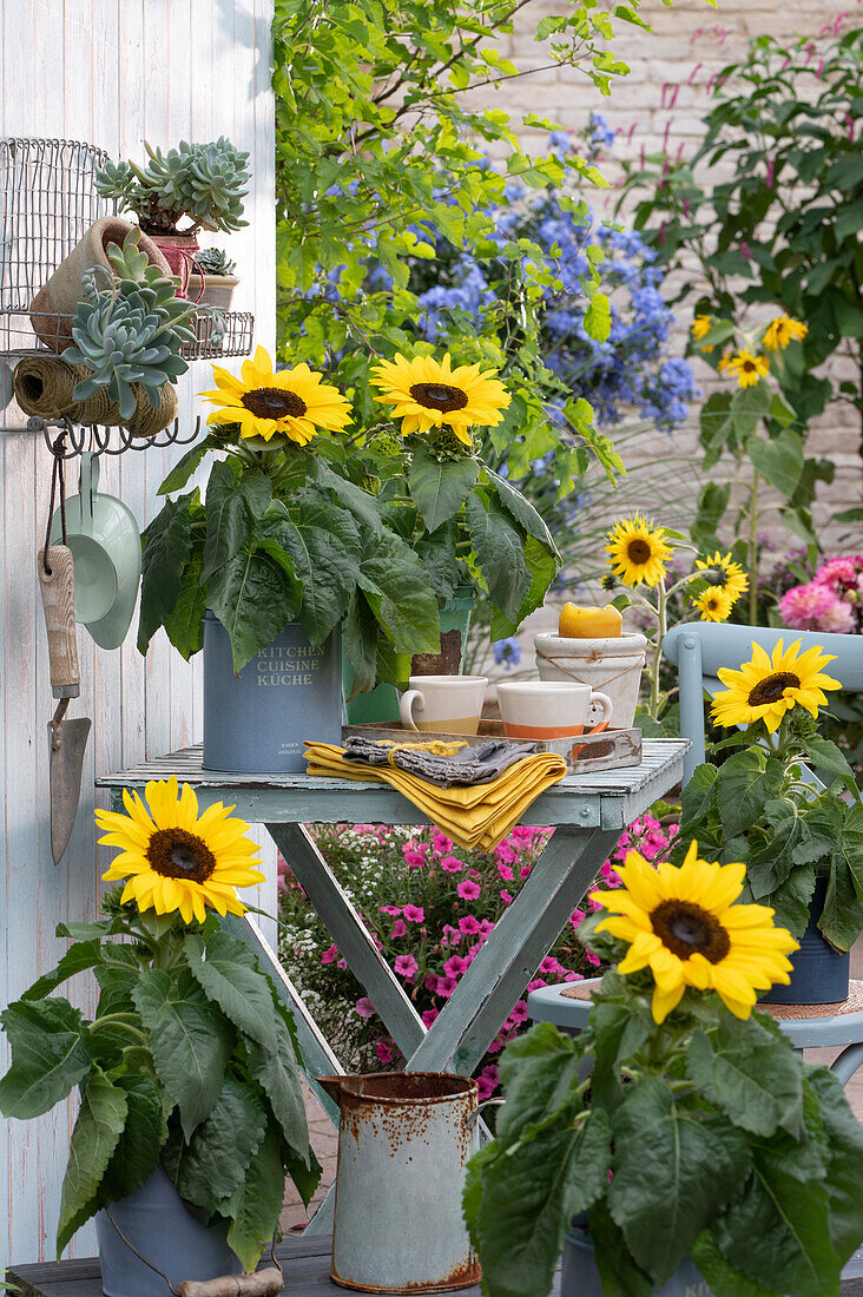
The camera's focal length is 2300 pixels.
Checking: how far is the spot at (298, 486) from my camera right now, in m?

Around 2.506 m.

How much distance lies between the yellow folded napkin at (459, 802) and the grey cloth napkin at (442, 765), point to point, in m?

Approximately 0.071 m.

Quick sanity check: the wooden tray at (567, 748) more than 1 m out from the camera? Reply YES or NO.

YES

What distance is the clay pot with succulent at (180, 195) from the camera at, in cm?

Its depth is about 256.8 cm.

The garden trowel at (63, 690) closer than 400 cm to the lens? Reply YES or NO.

YES

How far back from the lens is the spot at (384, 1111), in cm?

The depth is 220.8 cm.

